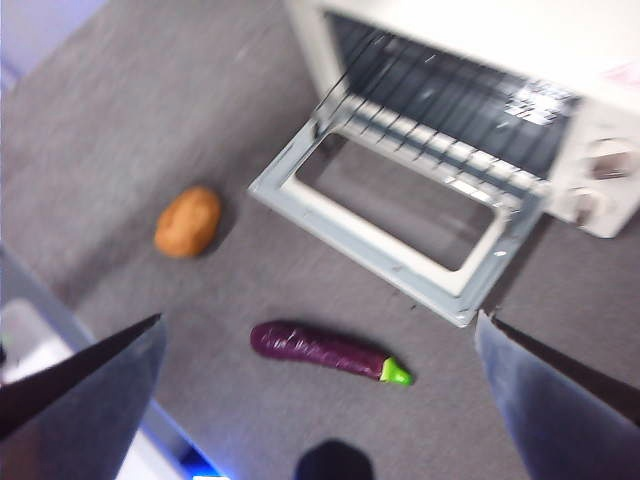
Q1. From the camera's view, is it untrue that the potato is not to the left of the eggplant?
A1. yes

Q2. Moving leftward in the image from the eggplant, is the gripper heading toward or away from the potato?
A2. toward

